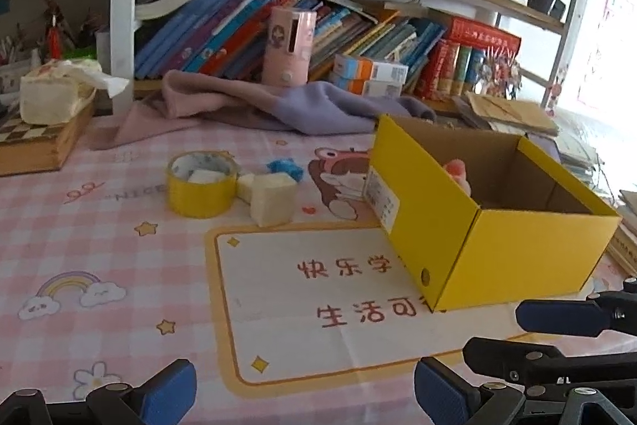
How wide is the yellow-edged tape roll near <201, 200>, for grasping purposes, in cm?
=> I'd say 7.8 cm.
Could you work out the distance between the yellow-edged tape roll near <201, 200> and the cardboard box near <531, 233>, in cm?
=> Close to 34.3 cm.
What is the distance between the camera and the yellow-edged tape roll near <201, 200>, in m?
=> About 0.443 m.
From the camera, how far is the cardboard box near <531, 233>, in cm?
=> 35.1 cm from the camera.
